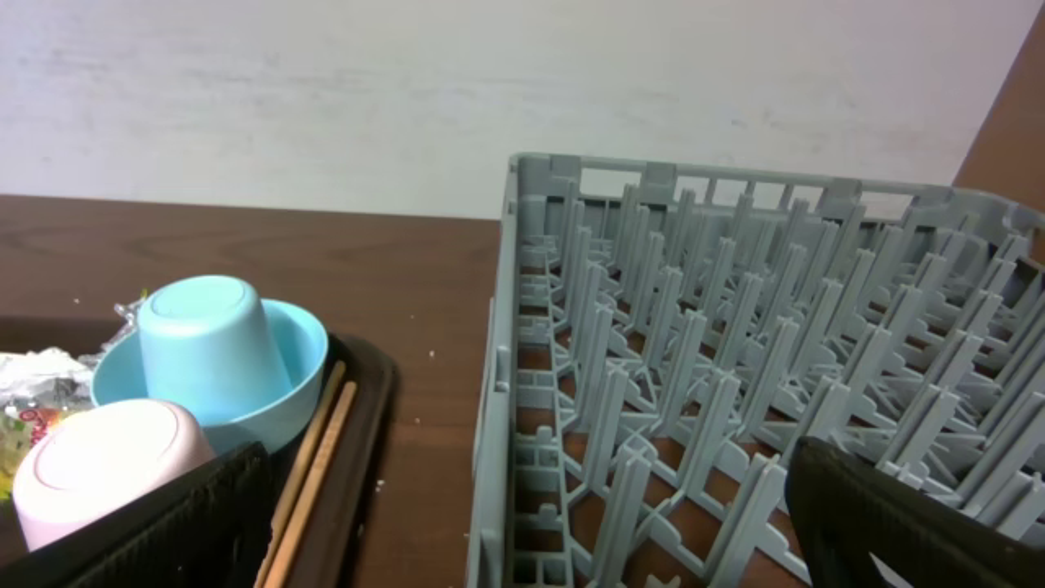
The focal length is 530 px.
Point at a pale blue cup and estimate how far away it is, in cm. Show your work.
Location: (216, 373)
Endpoints: (179, 281), (230, 418)
Size in pixels = √((230 − 179)² + (418 − 281)²) = 146 px
Actual size ≈ 7.9 cm
Distance = focal length × actual size / size in pixels = 530 × 7.9 / 146 = 28.7 cm
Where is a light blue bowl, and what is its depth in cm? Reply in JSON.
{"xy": [270, 425], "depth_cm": 27.1}
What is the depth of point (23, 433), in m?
0.280
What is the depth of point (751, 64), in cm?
54.3
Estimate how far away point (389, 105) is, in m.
0.550
